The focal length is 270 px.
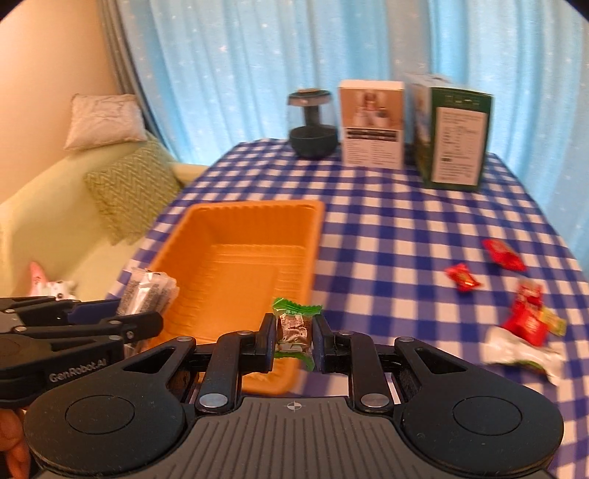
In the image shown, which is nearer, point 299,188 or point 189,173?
point 299,188

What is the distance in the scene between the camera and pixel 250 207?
1.318 ft

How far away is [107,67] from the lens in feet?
3.447

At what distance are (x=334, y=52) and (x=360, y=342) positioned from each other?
0.879 metres

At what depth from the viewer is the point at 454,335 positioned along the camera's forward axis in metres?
0.270

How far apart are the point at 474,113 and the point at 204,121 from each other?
1.150 metres

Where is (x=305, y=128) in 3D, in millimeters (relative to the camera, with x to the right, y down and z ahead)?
(28, -307, 620)

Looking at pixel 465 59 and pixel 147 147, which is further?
pixel 147 147

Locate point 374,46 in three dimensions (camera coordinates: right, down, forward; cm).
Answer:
(25.1, -64.7, 64.4)

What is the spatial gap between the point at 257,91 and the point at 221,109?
20.2 centimetres

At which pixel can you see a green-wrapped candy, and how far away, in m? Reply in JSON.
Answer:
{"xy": [293, 326], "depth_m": 0.132}

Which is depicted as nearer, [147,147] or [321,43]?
[321,43]

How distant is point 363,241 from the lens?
40.4cm

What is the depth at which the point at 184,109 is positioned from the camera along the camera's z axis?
44.67 inches

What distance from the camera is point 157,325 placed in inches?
6.92

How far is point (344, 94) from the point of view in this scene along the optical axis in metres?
0.486

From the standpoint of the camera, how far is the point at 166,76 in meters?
1.060

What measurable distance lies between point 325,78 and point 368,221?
59.5 cm
